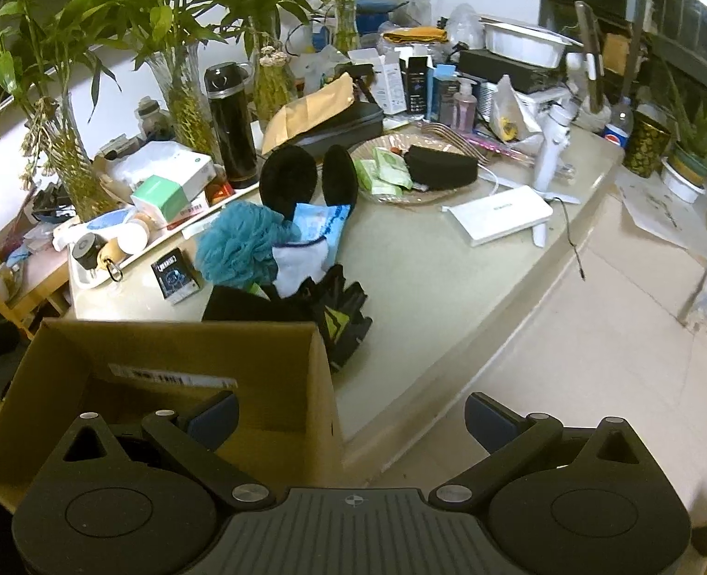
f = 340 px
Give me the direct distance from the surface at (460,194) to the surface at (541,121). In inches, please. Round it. About 15 in
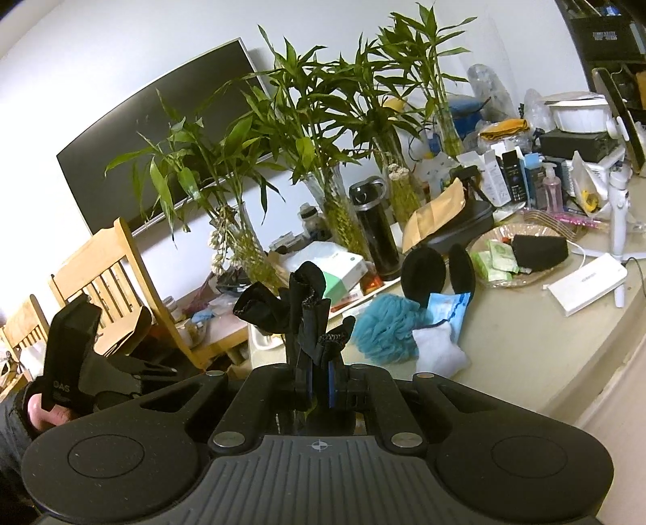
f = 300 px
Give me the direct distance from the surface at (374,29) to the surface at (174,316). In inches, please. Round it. About 65 in
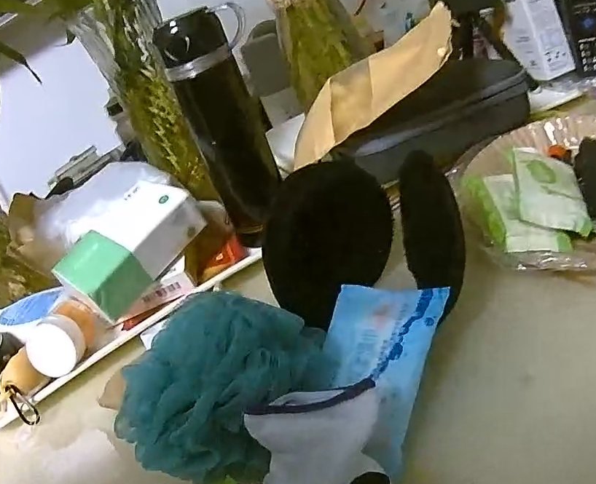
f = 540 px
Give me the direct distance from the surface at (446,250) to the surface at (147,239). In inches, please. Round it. About 11 in
